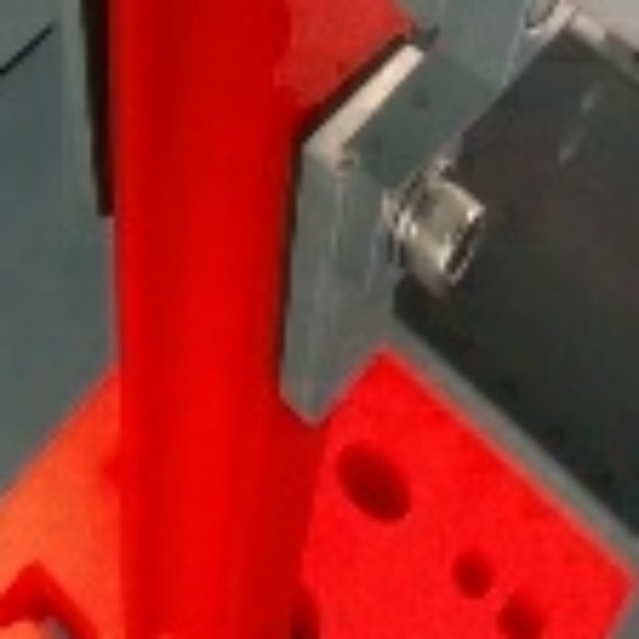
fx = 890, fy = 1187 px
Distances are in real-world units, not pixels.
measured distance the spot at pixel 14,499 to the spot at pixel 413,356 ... 9.0 inches
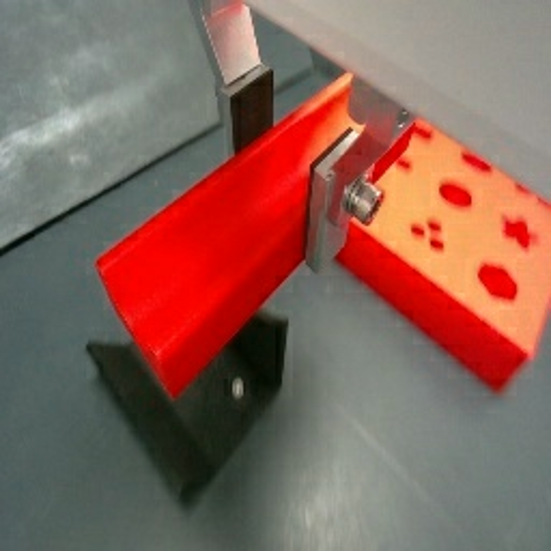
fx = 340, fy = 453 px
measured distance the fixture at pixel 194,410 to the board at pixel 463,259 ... 10.4 inches
